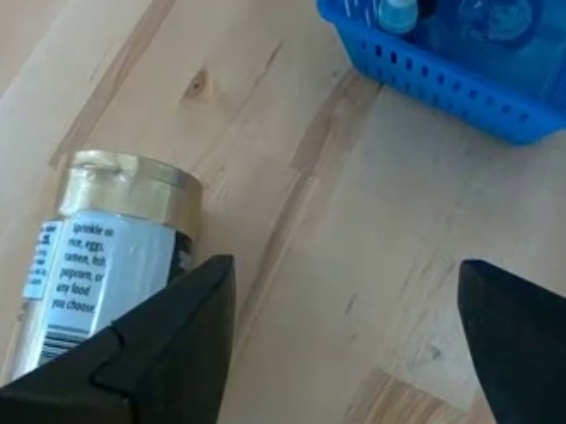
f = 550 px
Which of the two, the point at (249,317) or the gold-lidded tin at (108,273), is further from the camera?

The point at (249,317) is the farther one.

Which of the two, the point at (181,366) or the point at (435,309), is further from the camera?

The point at (435,309) is the farther one.

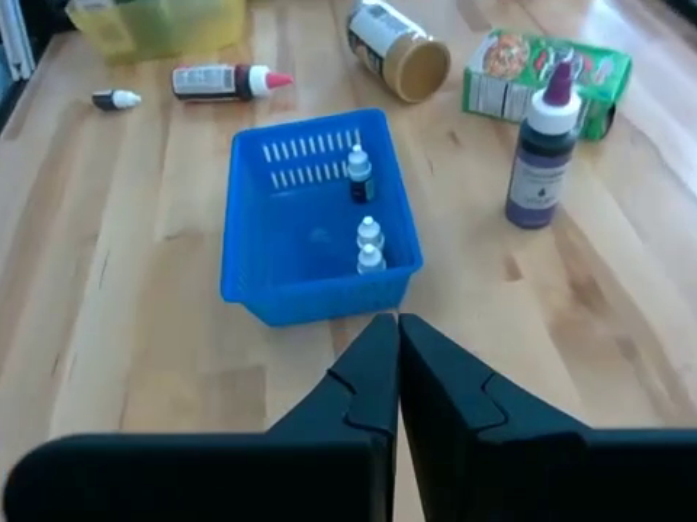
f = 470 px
Which of the two, the point at (510,334) or the tray at (312,218), is further from the camera?

The tray at (312,218) is the farther one.

Which of the two, the point at (77,179) or the point at (680,219), is further from the camera?

The point at (77,179) is the farther one.

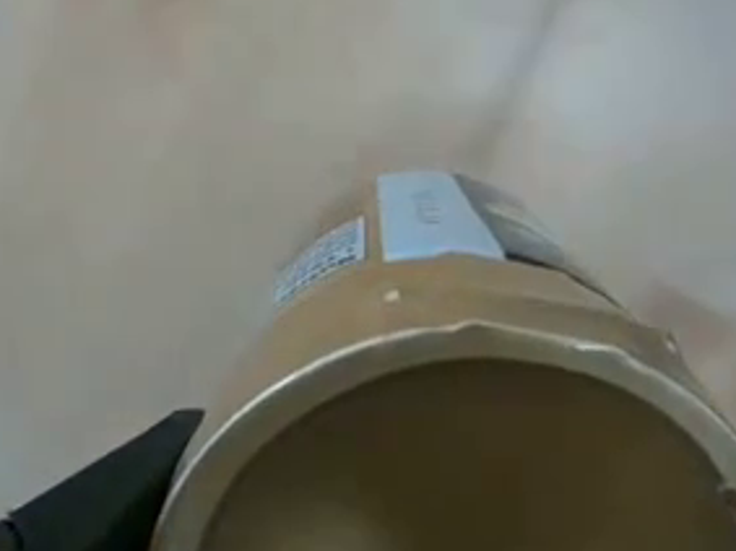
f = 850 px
Which of the two, the point at (430,406) or the point at (334,94), is further from the camera?

The point at (334,94) is the farther one.

Which of the two, the point at (620,443) or the point at (524,76), is further from the camera?

The point at (524,76) is the farther one.

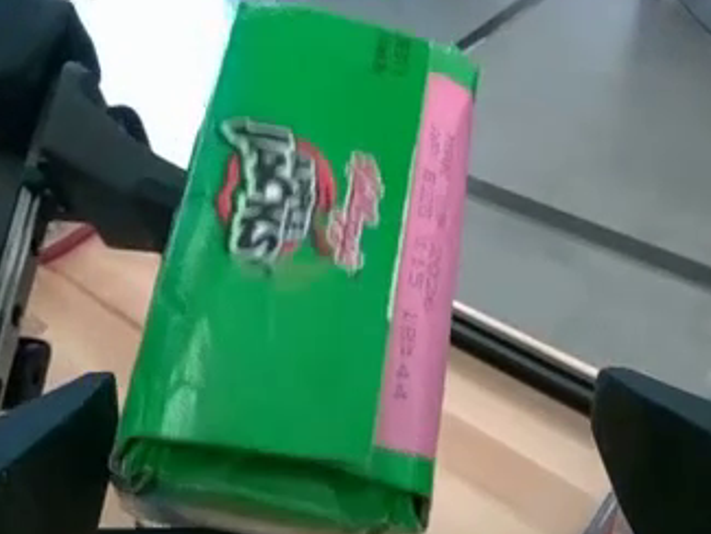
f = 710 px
Which of the two, the pink side panel at (425,246) or the point at (655,281), is further from the camera?

The point at (655,281) is the farther one.

Which of the two, the point at (554,241) or the point at (668,99), is further from the camera?

The point at (668,99) is the farther one.

